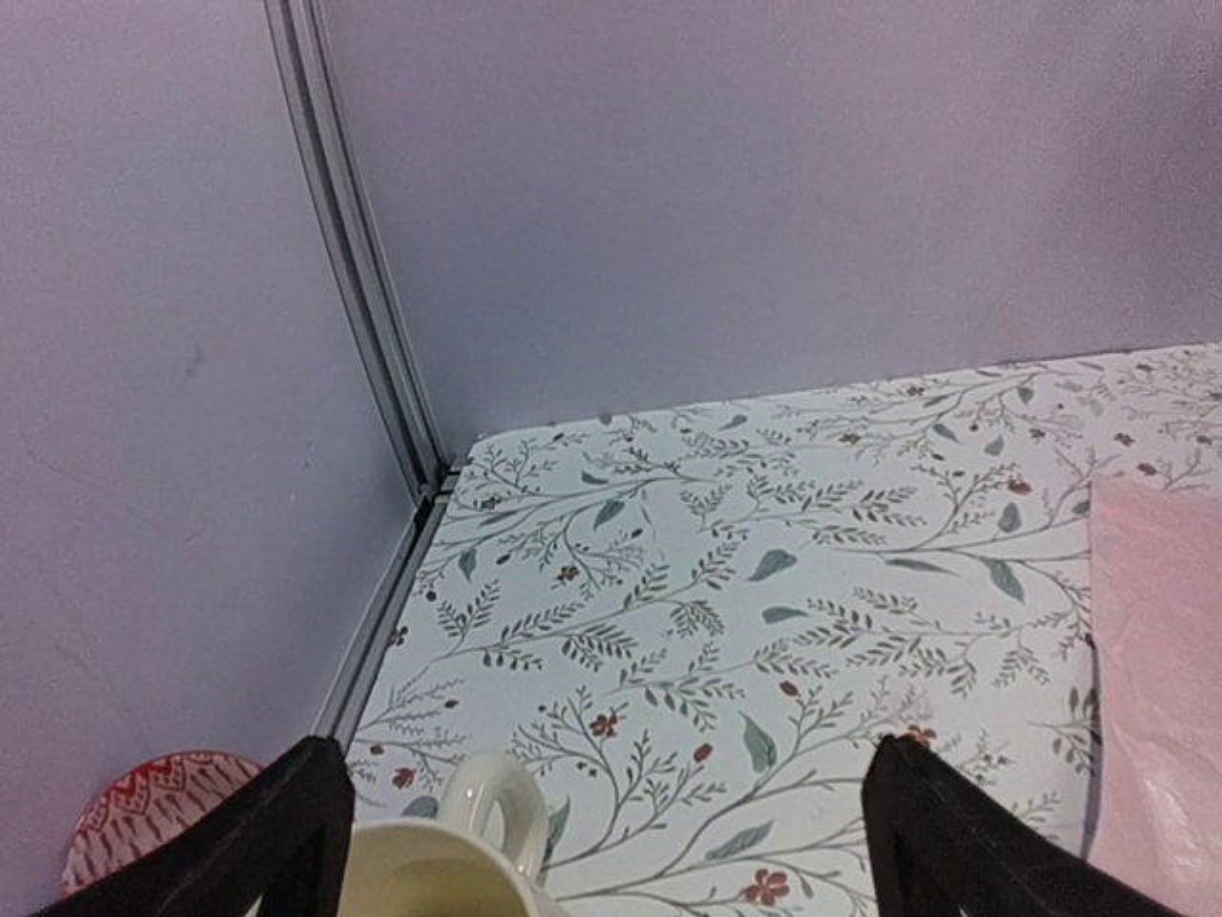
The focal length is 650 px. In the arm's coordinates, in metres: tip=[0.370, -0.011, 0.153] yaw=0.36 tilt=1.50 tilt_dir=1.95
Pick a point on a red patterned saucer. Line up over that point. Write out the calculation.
Red patterned saucer: pixel (153, 812)
Going straight down, the gripper lands: below the picture
Gap right in the picture ≈ -0.206 m
Gap up in the picture ≈ 0.037 m
Picture right, in the arm's axes = (cos(yaw), sin(yaw)) = (cos(0.36), sin(0.36)) = (0.936, 0.352)
Picture up, in the arm's axes = (-sin(yaw), cos(yaw)) = (-0.352, 0.936)
Move = gap right * picture right + gap up * picture up = -0.206 * (0.936, 0.352) + 0.037 * (-0.352, 0.936) = (-0.206, -0.038) m
Goal = tip + move = (0.370, -0.011) + (-0.206, -0.038) = (0.164, -0.049) m
Length of the move = sqrt((-0.206)^2 + (-0.038)^2) = 0.209 m
Lined up before moving (within 0.02 m)? 0.209 >= 0.02, so no
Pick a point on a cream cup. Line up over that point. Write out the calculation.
Cream cup: pixel (447, 864)
Going straight down, the gripper lands: below the picture
Gap right in the picture ≈ -0.066 m
Gap up in the picture ≈ 0.027 m
Picture right, in the arm's axes = (cos(yaw), sin(yaw)) = (cos(0.36), sin(0.36)) = (0.936, 0.352)
Picture up, in the arm's axes = (-sin(yaw), cos(yaw)) = (-0.352, 0.936)
Move = gap right * picture right + gap up * picture up = -0.066 * (0.936, 0.352) + 0.027 * (-0.352, 0.936) = (-0.071, 0.002) m
Goal = tip + move = (0.370, -0.011) + (-0.071, 0.002) = (0.299, -0.009) m
Length of the move = sqrt((-0.071)^2 + 0.002^2) = 0.071 m
Lined up before moving (within 0.02 m)? 0.071 >= 0.02, so no
